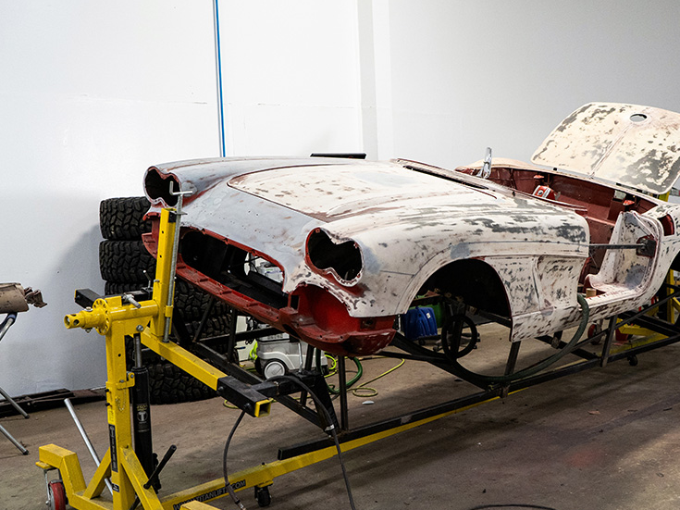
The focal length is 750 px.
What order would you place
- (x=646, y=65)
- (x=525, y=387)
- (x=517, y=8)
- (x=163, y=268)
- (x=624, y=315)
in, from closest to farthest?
(x=163, y=268) → (x=525, y=387) → (x=624, y=315) → (x=517, y=8) → (x=646, y=65)

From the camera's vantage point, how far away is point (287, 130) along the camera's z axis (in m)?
6.78

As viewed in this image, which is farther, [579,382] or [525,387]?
[579,382]

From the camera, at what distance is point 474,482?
11.5ft

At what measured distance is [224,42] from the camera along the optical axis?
6401 mm

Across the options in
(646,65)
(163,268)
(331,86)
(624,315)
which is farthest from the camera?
(646,65)

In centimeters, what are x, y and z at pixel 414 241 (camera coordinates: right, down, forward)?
(27, -5, 268)

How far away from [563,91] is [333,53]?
3.48 m

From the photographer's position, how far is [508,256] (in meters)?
2.97

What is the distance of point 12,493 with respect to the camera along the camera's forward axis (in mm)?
3696

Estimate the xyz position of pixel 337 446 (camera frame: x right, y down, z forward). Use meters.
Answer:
(-0.01, 0.77, 3.02)

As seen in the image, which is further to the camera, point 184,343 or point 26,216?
point 26,216

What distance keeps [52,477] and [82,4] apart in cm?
372

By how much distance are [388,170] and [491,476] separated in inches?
60.9

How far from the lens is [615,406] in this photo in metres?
4.69

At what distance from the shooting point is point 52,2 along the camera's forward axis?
553 cm

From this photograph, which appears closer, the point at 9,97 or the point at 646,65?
the point at 9,97

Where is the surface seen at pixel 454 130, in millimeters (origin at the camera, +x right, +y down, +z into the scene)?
(1232, -1330, 7986)

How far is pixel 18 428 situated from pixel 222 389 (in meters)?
2.84

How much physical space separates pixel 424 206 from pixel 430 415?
3.60ft

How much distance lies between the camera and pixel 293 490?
11.6ft

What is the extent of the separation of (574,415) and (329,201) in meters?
2.47

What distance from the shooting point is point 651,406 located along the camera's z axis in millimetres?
4654
